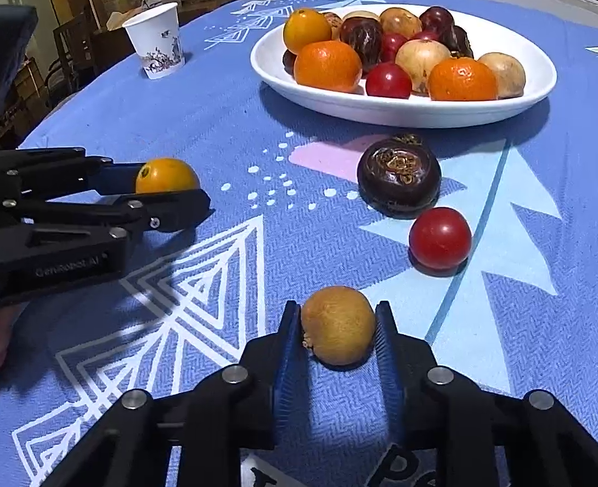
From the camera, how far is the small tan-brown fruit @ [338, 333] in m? 0.111 meters
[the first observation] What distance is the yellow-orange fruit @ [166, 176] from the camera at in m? 0.172 meters
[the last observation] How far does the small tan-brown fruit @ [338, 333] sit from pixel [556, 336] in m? 0.095 meters
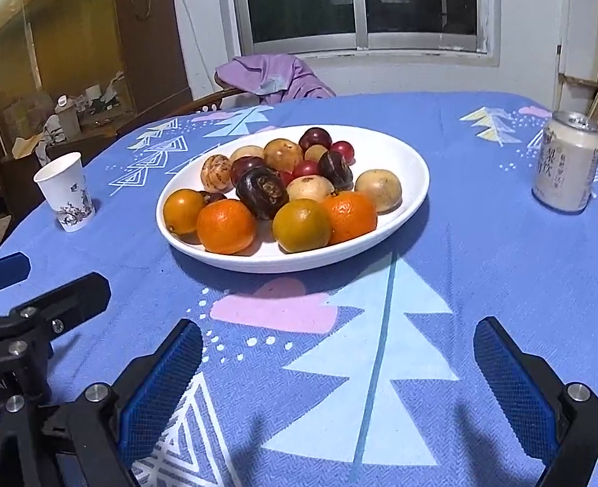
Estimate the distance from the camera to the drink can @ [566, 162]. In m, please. 0.228 meters
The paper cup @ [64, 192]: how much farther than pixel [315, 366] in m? 0.147 meters
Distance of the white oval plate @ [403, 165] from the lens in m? 0.321 meters
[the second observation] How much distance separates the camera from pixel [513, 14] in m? 0.913 meters
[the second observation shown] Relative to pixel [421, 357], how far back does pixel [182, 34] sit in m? 1.086 meters
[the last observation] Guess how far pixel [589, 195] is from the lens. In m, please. 0.265 meters
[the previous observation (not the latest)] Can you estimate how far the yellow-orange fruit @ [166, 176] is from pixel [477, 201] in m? 0.168 meters
